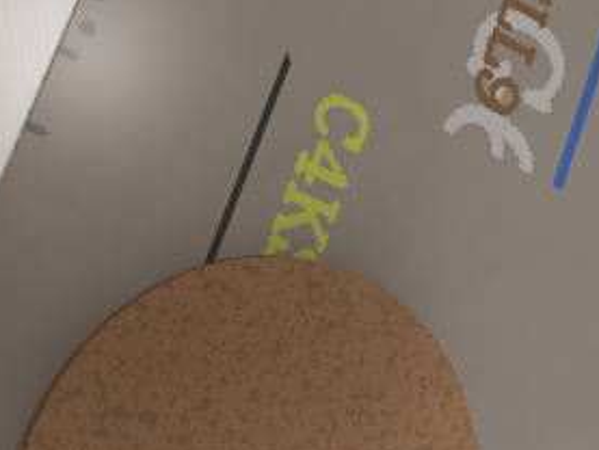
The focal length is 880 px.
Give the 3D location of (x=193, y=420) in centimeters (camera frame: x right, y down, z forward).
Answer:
(-2.1, 3.8, 17.0)

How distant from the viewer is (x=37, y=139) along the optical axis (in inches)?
6.29

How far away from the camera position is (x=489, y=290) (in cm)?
20.3

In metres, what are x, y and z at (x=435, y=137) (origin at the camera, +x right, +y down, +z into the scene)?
(0.030, -0.019, 0.196)

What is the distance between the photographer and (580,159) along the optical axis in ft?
0.698

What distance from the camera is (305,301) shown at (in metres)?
0.180

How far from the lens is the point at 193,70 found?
6.77 inches

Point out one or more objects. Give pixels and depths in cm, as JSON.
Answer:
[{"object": "coaster", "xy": [251, 429], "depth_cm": 17.6}]

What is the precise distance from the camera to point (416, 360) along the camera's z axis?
0.191 m

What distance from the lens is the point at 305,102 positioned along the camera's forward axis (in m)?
0.183

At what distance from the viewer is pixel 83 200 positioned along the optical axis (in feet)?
0.537
